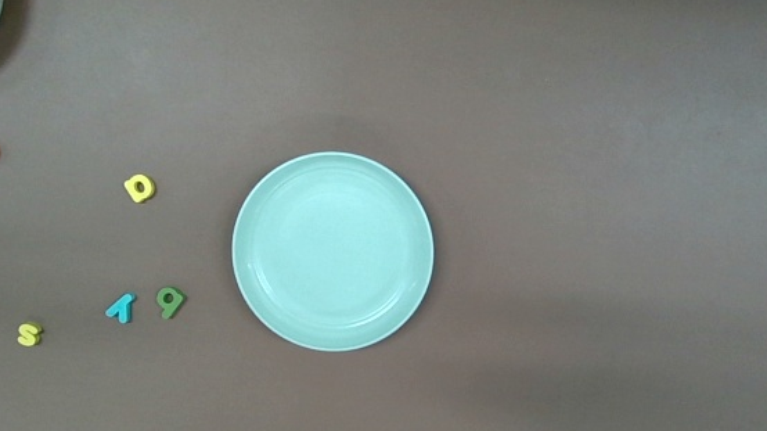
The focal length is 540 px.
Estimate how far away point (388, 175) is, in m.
0.52
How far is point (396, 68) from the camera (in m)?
0.52
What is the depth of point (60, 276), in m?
0.56
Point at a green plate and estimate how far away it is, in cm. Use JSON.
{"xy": [334, 251], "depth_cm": 55.0}
